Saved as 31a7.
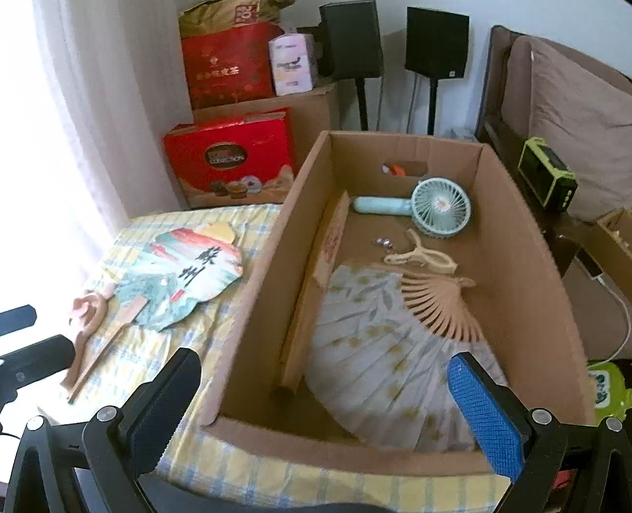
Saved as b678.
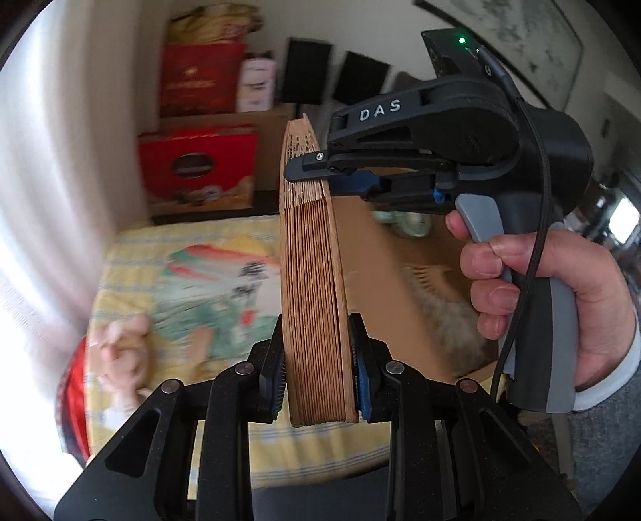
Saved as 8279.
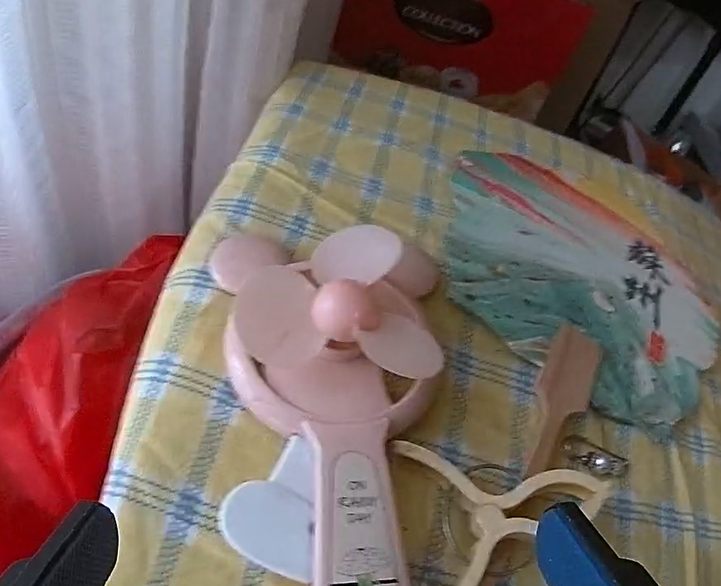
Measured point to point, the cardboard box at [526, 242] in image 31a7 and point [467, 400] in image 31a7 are 21.7 cm apart.
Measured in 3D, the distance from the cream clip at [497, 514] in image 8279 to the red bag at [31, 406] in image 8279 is 27.1 cm.
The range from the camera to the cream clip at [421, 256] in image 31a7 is 34.4 cm.
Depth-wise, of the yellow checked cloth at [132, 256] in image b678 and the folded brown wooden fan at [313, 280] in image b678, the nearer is the folded brown wooden fan.
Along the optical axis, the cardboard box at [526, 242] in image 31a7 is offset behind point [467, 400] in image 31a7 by 14.7 cm.
